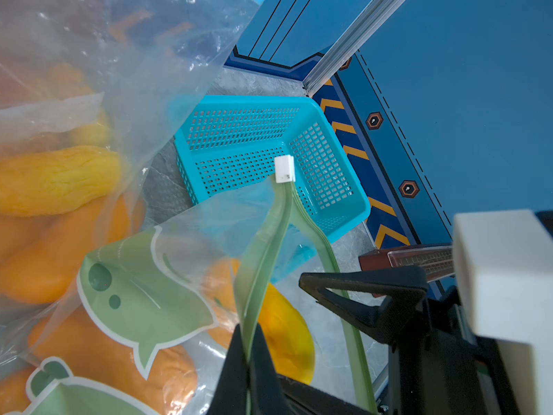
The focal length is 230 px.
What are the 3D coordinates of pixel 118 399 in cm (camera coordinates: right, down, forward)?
(-10.8, 12.3, 14.8)

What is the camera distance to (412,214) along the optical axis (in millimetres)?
659

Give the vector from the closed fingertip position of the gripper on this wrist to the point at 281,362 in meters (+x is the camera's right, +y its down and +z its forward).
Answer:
(0.014, 0.057, 0.077)

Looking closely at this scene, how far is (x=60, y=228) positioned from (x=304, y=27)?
0.639m

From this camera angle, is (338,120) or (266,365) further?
(338,120)

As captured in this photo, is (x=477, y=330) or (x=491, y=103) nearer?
(x=477, y=330)

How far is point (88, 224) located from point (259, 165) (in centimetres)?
33.0

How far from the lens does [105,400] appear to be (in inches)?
5.83

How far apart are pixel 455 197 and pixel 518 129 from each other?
15.4 cm

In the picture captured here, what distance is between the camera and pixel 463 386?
0.119 m

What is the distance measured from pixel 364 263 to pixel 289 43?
0.549 m

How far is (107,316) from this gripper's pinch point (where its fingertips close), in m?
0.126

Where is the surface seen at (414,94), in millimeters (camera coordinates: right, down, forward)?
(331, -260, 608)

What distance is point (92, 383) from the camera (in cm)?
14.8

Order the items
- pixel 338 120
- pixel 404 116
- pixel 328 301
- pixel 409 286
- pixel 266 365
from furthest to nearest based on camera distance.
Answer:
pixel 338 120
pixel 404 116
pixel 328 301
pixel 409 286
pixel 266 365

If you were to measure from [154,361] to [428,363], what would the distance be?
0.175 metres

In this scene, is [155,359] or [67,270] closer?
[155,359]

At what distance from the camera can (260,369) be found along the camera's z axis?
70 mm

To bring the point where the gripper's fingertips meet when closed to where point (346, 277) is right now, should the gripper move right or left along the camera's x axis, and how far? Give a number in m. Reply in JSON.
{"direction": "right", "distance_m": 0.059}

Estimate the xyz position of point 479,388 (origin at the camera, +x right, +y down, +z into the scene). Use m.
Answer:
(0.091, 0.077, 0.120)

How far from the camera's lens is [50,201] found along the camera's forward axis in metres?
0.185

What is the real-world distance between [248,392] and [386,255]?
544 mm

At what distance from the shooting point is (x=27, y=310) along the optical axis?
18.4 centimetres

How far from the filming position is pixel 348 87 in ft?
2.349

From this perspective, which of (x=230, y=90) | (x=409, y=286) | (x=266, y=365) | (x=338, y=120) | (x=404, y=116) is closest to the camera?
(x=266, y=365)

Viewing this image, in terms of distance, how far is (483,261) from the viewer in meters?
0.080

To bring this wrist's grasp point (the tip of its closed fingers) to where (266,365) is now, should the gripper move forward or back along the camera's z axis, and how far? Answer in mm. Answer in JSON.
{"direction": "back", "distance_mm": 24}
